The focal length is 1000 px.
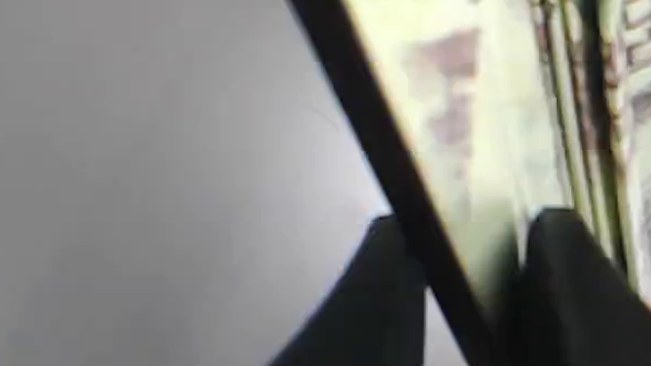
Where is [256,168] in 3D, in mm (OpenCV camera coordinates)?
(-24, -6, 368)

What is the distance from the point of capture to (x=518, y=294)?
0.114 meters

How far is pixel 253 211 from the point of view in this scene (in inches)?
14.62

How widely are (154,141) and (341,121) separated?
0.095 m

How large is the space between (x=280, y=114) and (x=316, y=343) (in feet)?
0.935

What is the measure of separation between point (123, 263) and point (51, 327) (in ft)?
0.092

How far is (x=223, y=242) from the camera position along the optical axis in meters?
0.363

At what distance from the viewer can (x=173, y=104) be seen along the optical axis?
33.0 centimetres

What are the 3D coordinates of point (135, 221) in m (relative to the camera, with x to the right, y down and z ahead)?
(-0.059, 0.011, 0.330)

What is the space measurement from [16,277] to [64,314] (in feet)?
0.075

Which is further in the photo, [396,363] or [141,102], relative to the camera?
[141,102]

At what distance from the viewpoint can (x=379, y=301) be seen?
3.80 inches

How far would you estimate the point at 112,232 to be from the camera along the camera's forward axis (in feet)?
1.061

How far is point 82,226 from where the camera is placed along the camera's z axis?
31.4 centimetres

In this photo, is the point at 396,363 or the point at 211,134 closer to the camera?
the point at 396,363

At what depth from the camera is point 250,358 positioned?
38.8cm

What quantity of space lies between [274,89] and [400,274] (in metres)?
0.268

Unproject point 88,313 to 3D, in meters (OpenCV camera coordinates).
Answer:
(-0.071, 0.038, 0.324)

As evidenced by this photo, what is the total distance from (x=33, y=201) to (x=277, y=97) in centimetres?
10.1

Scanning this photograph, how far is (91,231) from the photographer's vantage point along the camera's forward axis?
0.317 m
